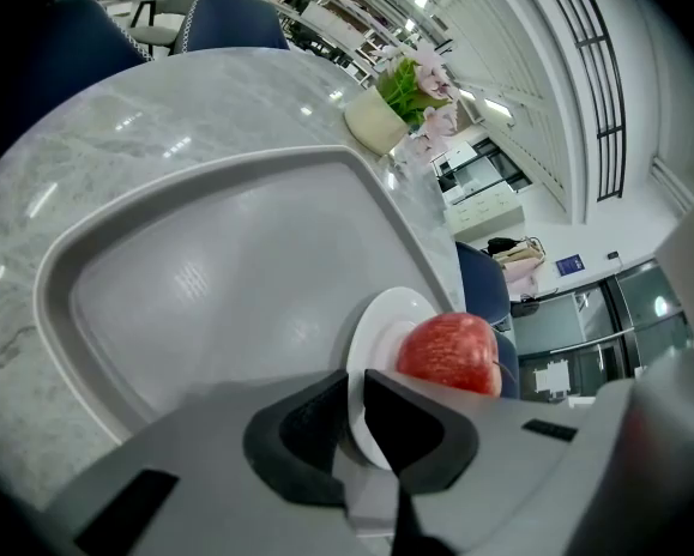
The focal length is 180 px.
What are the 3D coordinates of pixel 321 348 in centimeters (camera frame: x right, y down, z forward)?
(-1.7, 4.6, 11.5)

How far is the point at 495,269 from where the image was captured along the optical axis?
25.41 inches

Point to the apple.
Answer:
(451,354)

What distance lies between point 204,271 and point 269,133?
0.538ft

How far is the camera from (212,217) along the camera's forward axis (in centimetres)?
9.2

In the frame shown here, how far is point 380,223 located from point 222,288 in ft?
0.557

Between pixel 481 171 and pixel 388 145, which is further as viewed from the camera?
pixel 481 171

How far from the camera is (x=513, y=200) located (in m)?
2.563

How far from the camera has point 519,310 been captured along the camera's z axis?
1979 millimetres

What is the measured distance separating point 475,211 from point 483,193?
0.524 m

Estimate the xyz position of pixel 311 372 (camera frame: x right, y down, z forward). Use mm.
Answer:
(-23, 59, 105)

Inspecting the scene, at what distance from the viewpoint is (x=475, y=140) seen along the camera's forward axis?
161.12 inches

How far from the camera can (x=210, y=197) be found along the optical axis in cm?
9.1

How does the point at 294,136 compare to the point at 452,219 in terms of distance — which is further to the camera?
the point at 452,219

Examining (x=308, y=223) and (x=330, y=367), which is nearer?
(x=330, y=367)

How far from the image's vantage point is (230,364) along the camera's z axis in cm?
7.9

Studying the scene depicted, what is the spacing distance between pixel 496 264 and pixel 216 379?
0.934 m

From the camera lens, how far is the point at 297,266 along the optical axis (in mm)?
122
